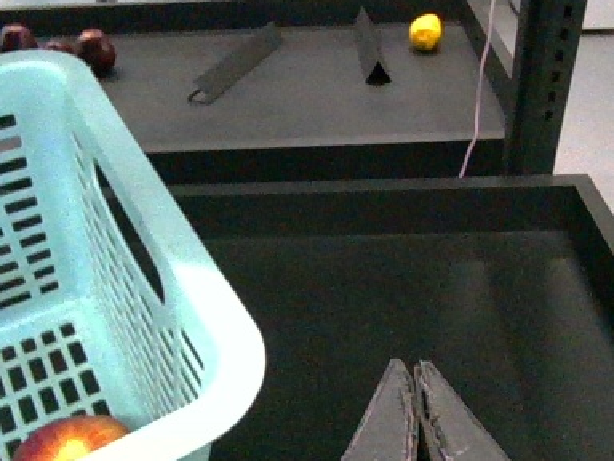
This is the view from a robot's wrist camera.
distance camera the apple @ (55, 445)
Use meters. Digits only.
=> 0.345
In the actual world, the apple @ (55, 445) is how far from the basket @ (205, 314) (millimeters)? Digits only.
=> 148
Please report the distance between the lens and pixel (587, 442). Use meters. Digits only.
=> 0.553
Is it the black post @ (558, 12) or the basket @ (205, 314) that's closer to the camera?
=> basket
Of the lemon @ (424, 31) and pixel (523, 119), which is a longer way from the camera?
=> lemon @ (424, 31)
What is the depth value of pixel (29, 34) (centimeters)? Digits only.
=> 140.2
